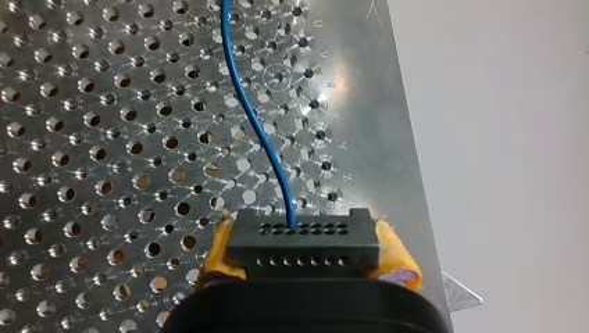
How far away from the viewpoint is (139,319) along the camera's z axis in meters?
0.237

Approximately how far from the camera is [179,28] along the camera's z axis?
25.3 cm

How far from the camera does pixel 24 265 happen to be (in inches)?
9.02

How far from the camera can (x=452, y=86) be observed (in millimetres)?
291

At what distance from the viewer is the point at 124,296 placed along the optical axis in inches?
9.32

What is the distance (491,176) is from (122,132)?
9.59 inches

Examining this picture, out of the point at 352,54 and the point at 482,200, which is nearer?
the point at 352,54

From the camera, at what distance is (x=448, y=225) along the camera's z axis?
11.29 inches

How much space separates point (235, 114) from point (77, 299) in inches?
5.40

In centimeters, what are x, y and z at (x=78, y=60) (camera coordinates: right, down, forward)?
(-12.5, -6.8, 24.2)

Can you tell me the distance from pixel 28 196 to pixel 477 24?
0.308 meters

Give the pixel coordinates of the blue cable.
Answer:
[253,118]

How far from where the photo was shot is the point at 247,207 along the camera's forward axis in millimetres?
253

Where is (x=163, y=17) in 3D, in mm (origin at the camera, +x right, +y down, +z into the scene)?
(-80, -97, 252)

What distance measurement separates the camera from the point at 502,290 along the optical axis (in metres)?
0.293

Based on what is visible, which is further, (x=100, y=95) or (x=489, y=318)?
(x=489, y=318)

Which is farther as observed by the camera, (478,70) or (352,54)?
(478,70)

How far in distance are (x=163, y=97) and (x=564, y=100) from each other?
0.285 meters
